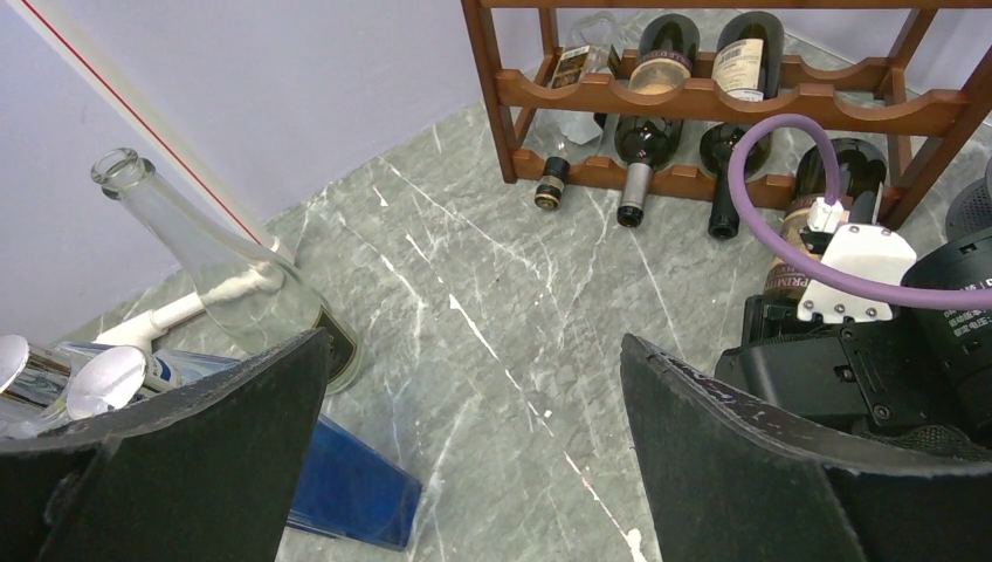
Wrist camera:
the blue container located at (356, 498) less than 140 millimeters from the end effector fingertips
no
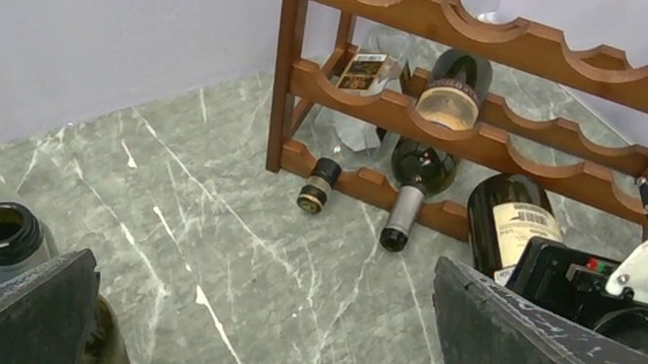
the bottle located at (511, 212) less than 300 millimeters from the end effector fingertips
no
